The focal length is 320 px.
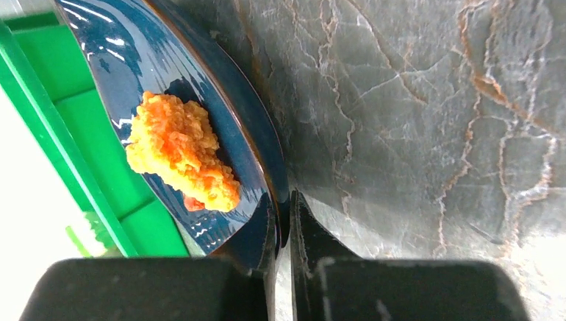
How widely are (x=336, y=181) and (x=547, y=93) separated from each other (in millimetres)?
79

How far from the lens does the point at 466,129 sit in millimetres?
87

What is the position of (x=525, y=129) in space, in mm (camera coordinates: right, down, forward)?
(60, -8, 77)

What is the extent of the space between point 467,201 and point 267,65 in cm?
8.9

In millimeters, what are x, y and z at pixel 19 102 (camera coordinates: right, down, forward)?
(-340, -74, 411)

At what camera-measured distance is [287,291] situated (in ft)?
0.365

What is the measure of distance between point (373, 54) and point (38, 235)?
60.9cm

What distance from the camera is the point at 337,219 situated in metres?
0.148

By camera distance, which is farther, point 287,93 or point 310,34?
point 287,93

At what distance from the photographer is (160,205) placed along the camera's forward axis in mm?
345

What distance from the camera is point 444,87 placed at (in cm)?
8.6

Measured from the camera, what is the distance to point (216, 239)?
21.1 centimetres

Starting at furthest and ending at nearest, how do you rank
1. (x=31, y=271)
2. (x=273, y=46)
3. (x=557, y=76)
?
(x=31, y=271), (x=273, y=46), (x=557, y=76)

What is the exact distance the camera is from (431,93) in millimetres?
89

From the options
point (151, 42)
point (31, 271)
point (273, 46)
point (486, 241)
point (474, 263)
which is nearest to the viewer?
point (474, 263)

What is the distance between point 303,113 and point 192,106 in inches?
2.19

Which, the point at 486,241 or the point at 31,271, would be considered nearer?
the point at 486,241

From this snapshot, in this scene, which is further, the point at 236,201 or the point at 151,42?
the point at 236,201

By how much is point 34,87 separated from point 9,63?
0.020 metres

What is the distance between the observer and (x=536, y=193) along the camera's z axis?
8.2 cm

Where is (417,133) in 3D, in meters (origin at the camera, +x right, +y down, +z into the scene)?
(0.042, -0.008, 0.098)

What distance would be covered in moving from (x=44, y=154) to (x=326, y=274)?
1.763 ft

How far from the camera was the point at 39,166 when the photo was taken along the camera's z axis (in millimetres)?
475
